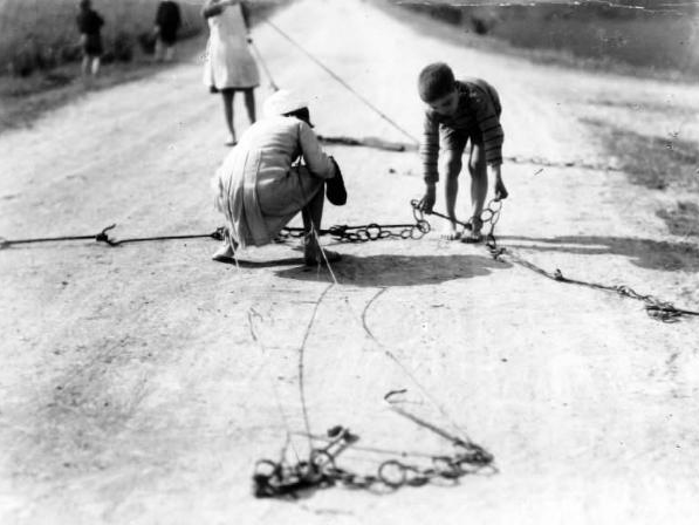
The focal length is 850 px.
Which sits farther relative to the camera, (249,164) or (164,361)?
(249,164)

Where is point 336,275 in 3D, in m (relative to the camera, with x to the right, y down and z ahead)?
(-0.09, 0.10, 6.16)

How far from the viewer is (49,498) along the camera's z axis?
11.6ft

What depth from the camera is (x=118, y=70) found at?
695 inches

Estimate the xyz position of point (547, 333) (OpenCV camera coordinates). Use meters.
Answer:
(1.21, 0.43, 5.20)

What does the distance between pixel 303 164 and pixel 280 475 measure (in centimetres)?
331

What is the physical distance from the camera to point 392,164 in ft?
31.8

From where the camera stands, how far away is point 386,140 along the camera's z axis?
11.0 m

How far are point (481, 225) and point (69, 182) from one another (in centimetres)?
443

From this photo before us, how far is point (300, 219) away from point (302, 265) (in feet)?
4.48

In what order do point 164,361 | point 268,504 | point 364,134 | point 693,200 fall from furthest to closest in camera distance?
point 364,134, point 693,200, point 164,361, point 268,504

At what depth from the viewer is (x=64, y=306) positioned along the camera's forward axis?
5.56 metres

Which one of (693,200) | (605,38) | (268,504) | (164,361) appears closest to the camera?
(268,504)

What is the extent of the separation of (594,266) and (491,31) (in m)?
17.9

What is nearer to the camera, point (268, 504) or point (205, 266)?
point (268, 504)

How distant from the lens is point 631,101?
15184 millimetres

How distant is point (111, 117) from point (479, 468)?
10.2 metres

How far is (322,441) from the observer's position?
3.92m

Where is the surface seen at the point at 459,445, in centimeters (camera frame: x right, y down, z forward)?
(50, 84, 390)

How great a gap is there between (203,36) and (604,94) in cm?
1217

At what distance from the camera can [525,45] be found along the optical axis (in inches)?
869

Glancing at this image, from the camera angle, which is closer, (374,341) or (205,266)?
(374,341)

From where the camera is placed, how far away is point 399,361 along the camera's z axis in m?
4.76
